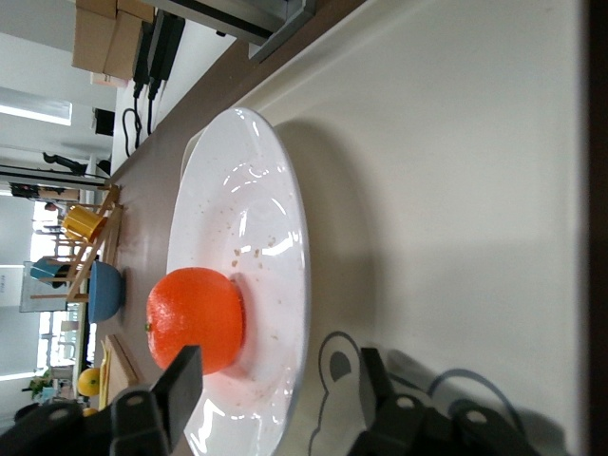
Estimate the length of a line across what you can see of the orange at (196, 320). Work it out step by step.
Real size ~ 6.5 cm
Edge pixels: (147, 320), (243, 320)
Apparent size = 243 - 147 = 96 px
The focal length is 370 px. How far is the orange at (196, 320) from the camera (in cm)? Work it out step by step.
Distance from the camera = focal length * real size / apparent size = 370 * 6.5 / 96 = 25.1 cm
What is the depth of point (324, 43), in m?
0.196
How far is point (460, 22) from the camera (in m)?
0.138
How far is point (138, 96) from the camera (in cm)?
76.2
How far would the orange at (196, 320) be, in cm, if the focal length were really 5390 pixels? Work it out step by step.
Distance from the camera = focal length * real size / apparent size = 5390 * 6.5 / 96 = 364.9 cm
